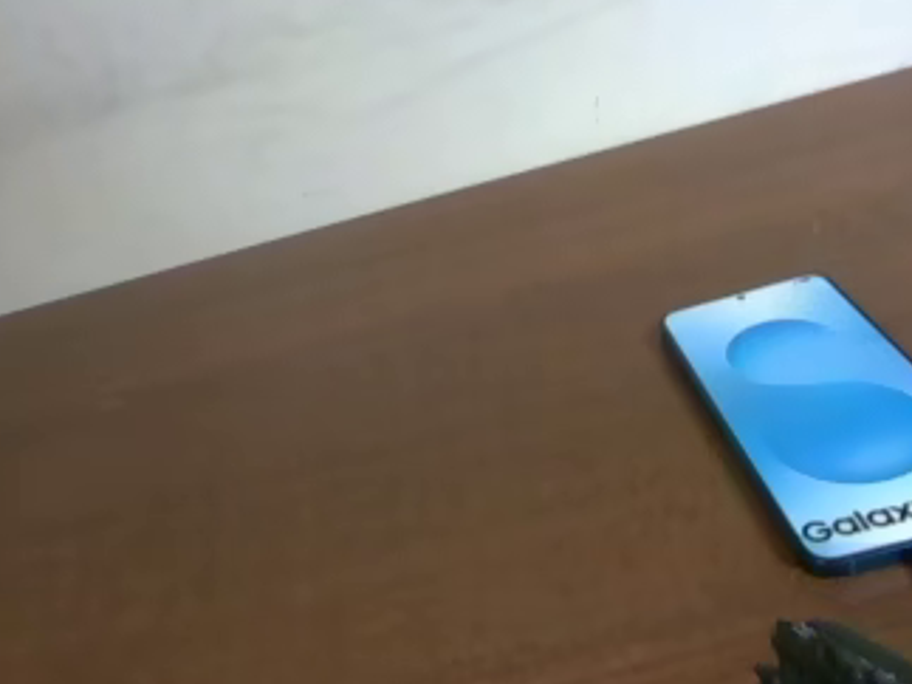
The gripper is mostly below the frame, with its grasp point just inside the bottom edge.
[request] Fingertips to the phone: how far in centimetres? Roughly is fine. Reply in plain English.
[reply] Distance from the fingertips to the phone: 27 centimeters.
